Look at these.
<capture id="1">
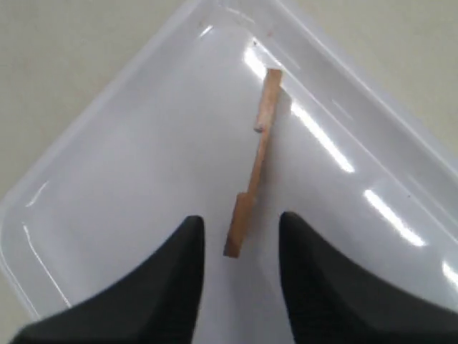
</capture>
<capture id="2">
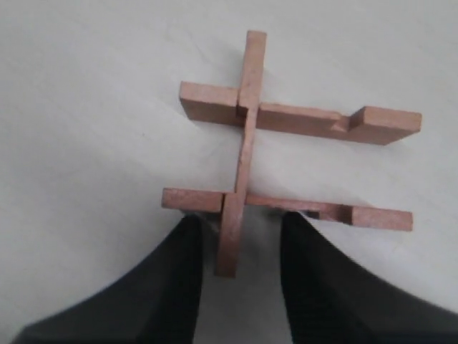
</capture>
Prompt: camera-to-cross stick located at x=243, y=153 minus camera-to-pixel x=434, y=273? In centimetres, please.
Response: -2.6

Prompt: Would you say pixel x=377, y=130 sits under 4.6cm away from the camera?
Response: No

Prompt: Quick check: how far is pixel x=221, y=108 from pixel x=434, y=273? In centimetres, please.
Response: 9.6

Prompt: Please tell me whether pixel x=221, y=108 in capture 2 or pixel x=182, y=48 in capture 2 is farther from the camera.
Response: pixel x=182, y=48 in capture 2

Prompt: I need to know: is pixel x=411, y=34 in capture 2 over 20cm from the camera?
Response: No

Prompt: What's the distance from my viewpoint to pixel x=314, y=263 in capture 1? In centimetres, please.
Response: 8.2

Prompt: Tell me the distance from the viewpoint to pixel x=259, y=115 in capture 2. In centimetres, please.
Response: 11.1

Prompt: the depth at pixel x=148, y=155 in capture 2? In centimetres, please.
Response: 13.0

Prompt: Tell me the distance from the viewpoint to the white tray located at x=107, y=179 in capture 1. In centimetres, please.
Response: 17.9

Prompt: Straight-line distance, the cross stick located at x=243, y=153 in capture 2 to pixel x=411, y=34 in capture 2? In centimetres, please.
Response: 8.9

